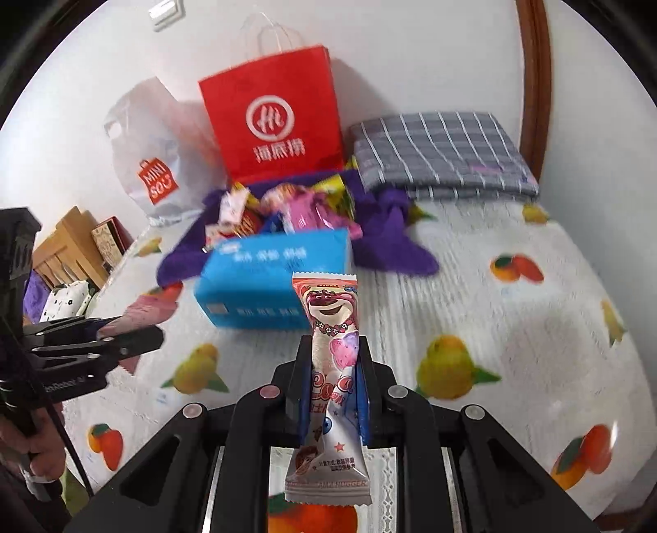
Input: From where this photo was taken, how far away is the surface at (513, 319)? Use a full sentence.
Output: The surface at (513, 319) sits 21.2 cm from the camera.
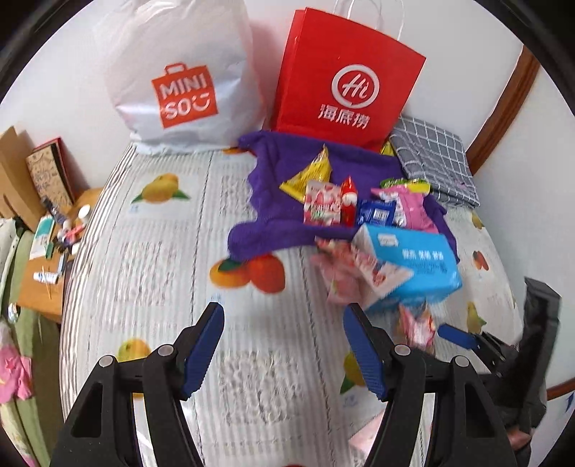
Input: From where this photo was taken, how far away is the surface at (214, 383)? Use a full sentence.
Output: The surface at (214, 383) sits 17.2 cm from the camera.
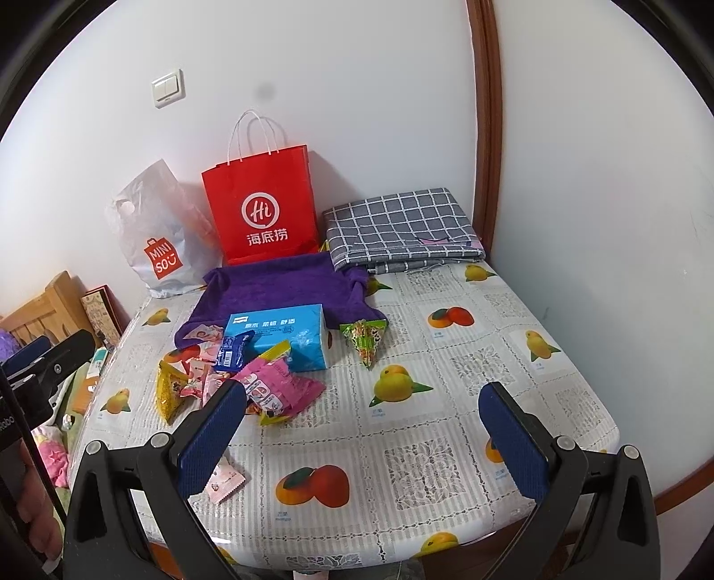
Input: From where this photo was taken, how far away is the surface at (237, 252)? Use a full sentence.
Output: The surface at (237, 252) sits 59.8 cm from the camera.
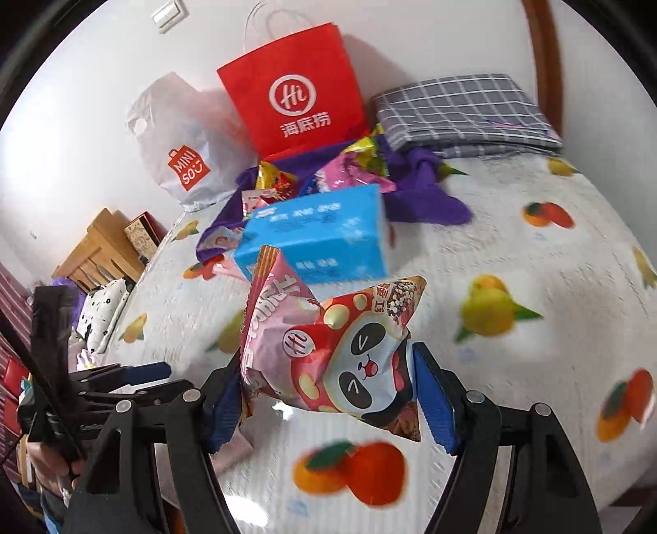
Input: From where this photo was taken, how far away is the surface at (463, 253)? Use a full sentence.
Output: The surface at (463, 253) sits 23.4 cm from the camera.
